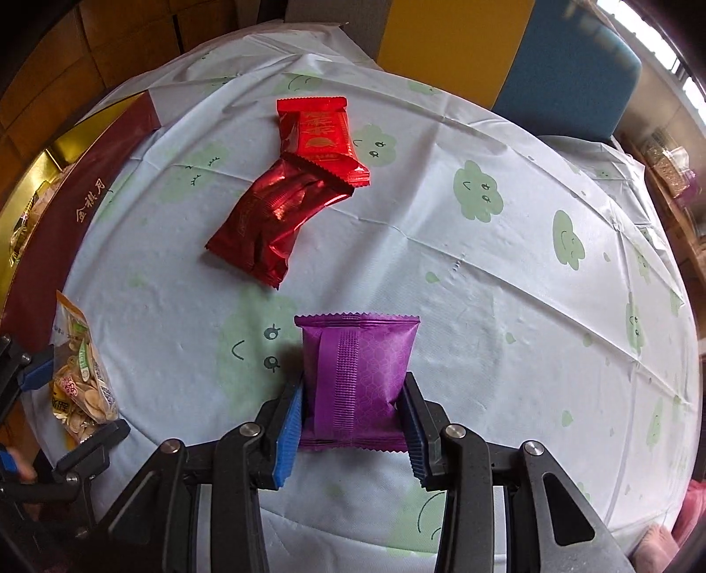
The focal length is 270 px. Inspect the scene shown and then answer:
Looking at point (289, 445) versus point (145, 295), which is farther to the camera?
point (145, 295)

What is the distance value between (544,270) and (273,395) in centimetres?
19.4

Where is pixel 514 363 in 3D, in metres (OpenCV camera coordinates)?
(0.094, 0.032, 0.135)

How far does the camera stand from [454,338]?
0.137 metres

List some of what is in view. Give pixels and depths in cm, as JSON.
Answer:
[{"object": "purple snack packet", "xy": [358, 375], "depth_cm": 9.9}]

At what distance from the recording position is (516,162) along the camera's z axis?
7.91 inches

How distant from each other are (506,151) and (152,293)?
31.6cm

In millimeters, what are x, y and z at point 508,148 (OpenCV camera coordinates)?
(161, -163, 207)

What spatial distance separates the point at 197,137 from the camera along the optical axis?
18.0cm

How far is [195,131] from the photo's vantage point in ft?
0.609

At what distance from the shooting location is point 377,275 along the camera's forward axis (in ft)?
0.473

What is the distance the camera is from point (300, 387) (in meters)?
0.104

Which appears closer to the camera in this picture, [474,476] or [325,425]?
[474,476]

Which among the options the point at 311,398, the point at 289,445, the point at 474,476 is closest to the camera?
the point at 474,476

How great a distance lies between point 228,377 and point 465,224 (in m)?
0.169

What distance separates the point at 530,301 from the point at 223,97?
0.341 meters

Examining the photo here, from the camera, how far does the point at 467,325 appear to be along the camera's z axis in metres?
0.140

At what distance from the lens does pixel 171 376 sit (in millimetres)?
113
